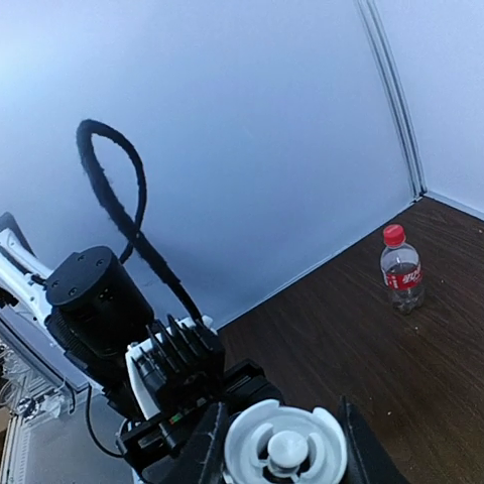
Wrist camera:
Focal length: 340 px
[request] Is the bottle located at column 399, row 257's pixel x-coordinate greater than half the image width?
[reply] Yes
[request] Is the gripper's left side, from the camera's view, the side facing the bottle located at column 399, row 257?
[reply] No
